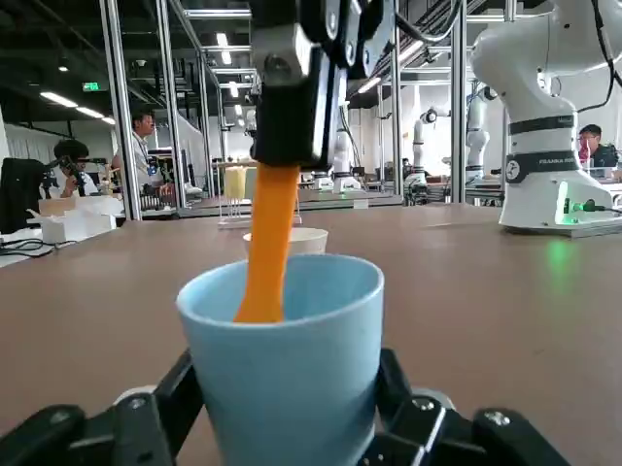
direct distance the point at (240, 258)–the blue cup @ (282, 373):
51.5 centimeters
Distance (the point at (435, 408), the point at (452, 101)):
147.0 centimeters
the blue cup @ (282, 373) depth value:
10.4 centimeters
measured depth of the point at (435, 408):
10.0 centimeters
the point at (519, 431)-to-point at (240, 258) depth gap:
51.7 centimeters
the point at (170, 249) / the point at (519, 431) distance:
70.6 centimeters
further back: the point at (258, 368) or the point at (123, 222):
The point at (123, 222)
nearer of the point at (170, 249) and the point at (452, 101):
The point at (170, 249)
